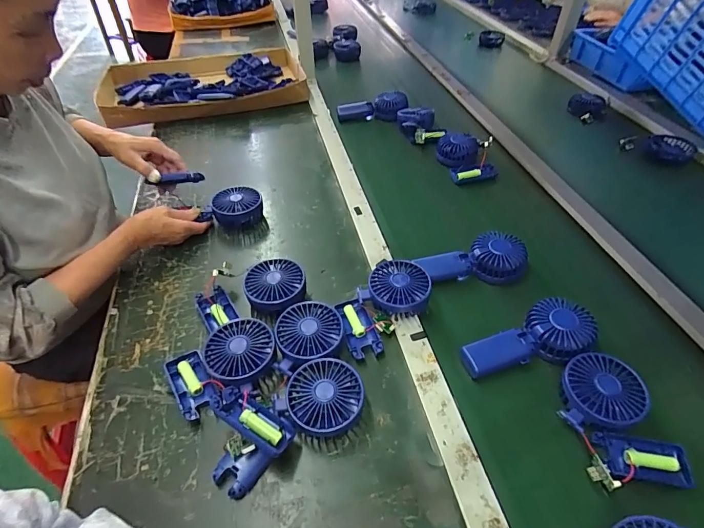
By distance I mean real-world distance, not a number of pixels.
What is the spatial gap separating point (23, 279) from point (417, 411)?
1.795ft

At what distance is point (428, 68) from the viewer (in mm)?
1150

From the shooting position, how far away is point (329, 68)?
4.170 ft

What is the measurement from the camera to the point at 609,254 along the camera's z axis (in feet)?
2.227

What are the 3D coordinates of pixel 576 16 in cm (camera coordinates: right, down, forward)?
(63.7, -70.3, 111.7)

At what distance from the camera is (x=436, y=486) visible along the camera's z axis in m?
0.416

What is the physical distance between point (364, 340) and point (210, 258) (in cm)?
29.9

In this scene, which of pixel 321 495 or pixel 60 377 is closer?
pixel 321 495

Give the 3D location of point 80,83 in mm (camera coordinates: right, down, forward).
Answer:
(-1577, -1050, 2289)

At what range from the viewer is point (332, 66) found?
4.156 feet

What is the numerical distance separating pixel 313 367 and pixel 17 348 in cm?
39.3

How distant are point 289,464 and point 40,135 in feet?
1.925

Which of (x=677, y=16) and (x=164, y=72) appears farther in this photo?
(x=164, y=72)

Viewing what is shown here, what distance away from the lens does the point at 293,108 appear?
3.285ft

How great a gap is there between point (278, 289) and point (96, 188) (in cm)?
36.7

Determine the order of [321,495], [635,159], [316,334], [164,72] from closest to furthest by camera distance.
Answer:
[321,495], [316,334], [635,159], [164,72]

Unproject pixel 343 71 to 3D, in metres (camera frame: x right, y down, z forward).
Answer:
(-0.029, -0.622, 1.274)

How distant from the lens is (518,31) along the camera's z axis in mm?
1396

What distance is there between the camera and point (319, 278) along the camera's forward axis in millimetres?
623

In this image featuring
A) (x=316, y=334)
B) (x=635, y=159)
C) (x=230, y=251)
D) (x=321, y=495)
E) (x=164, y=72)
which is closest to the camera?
(x=321, y=495)

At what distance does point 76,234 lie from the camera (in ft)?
1.912

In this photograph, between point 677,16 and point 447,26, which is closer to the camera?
point 677,16

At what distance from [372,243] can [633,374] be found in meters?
0.397
